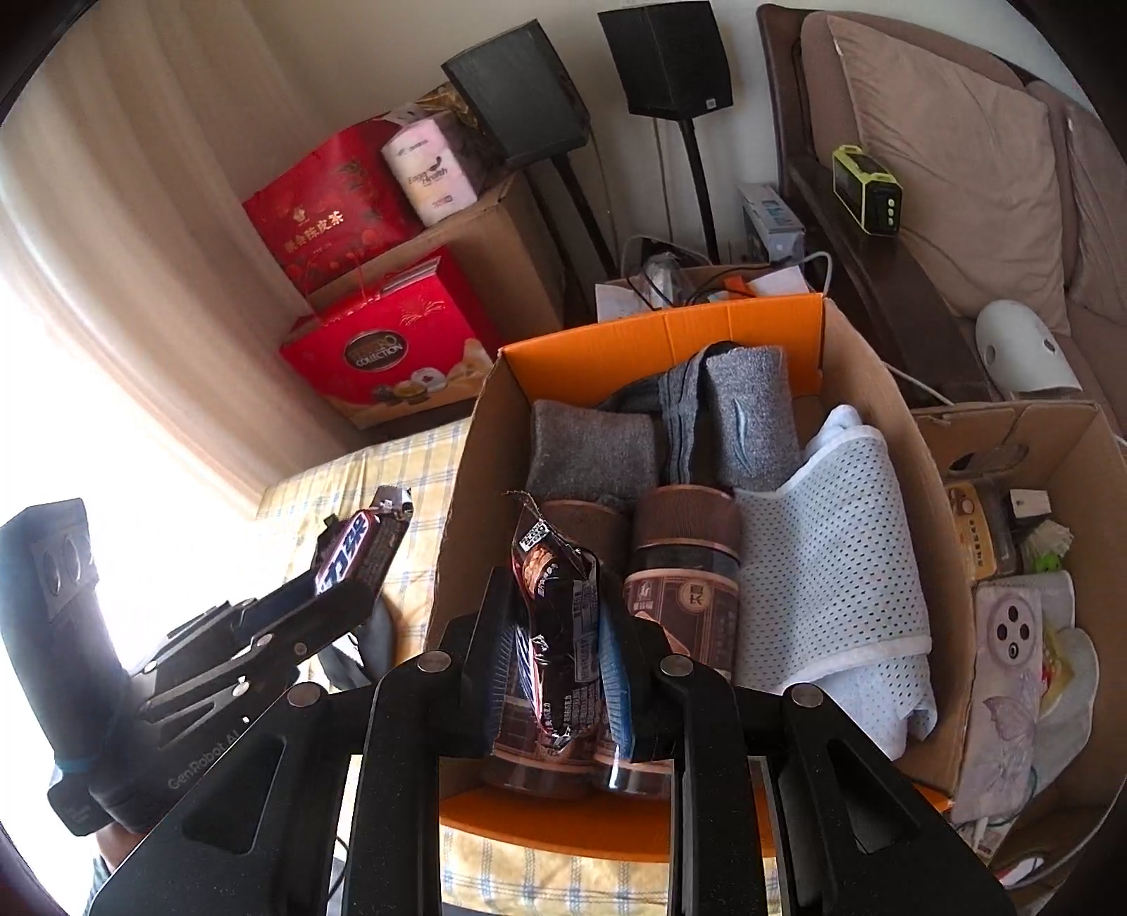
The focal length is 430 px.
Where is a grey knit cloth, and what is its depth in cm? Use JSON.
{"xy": [596, 456], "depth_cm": 28.0}
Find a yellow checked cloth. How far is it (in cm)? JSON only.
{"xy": [424, 459], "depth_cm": 40.1}
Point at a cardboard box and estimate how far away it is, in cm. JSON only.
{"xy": [408, 344], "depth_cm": 60.3}
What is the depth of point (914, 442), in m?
0.163
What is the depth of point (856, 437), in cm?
17.1
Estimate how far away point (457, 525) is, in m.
0.237
